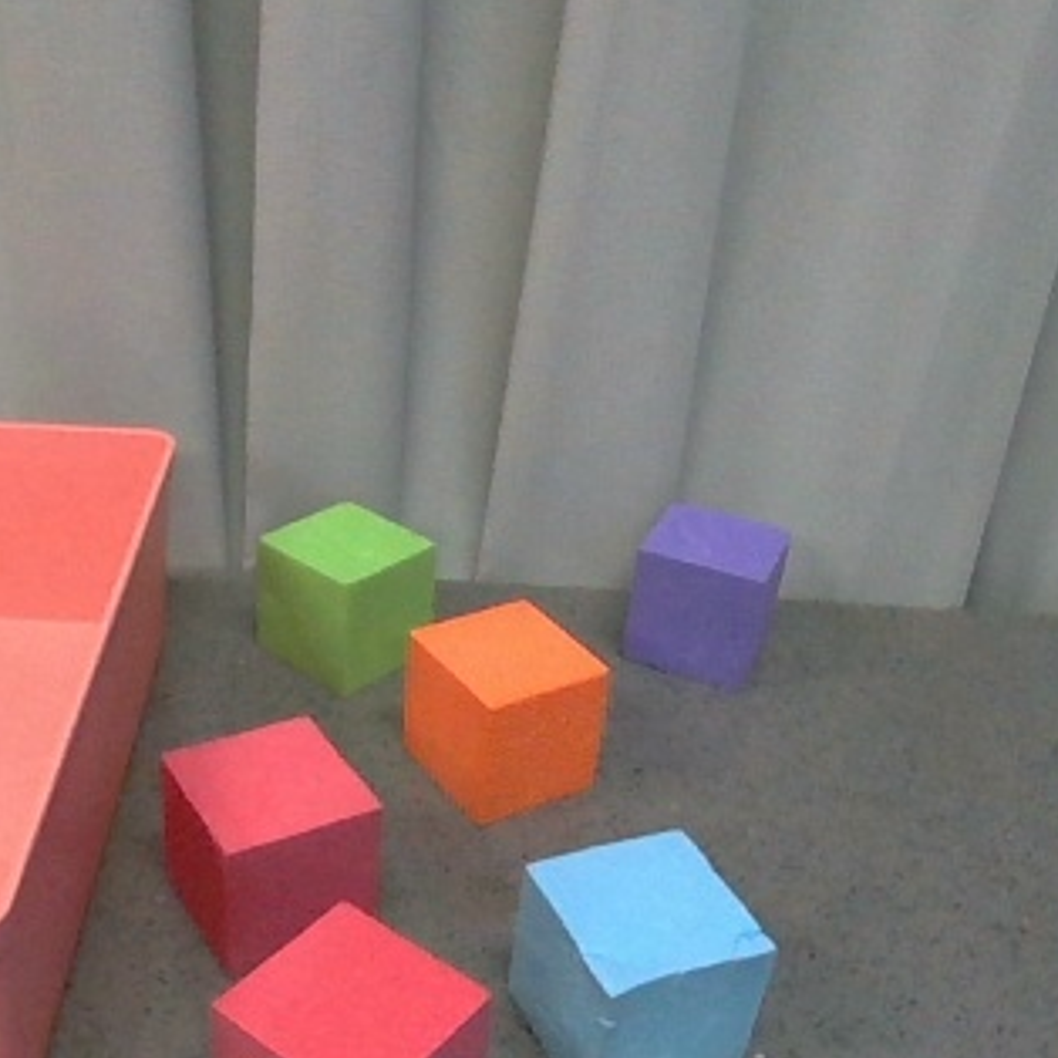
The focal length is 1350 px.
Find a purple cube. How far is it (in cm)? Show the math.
Pixel: (712, 564)
Edge pixels: (684, 671), (723, 514)
Span in the image = sqrt((723 - 684)^2 + (671 - 514)^2) = 162 px
Physical span: about 7.9 cm
Depth = focal length * physical span / span in the image = 1350 * 7.9 / 162 = 65.8 cm
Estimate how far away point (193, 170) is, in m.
0.617
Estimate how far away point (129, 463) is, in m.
0.619
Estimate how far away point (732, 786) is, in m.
0.587
